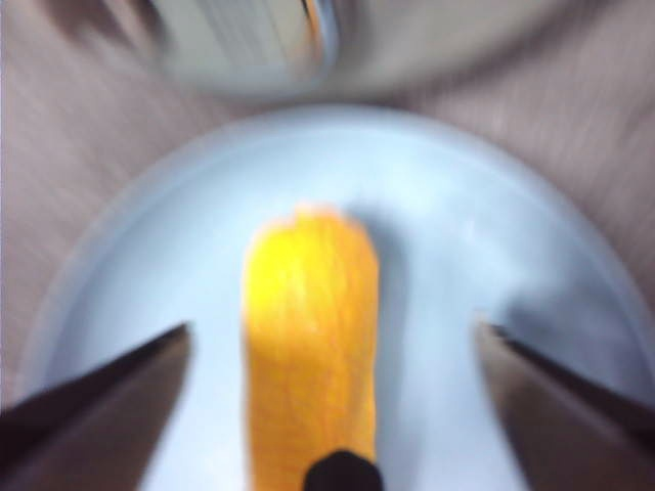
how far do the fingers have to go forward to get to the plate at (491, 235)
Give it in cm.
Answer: 2.7cm
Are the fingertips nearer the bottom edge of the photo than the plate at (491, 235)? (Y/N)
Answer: Y
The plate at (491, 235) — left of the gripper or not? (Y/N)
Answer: N
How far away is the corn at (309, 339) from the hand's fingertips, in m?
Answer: 0.015m
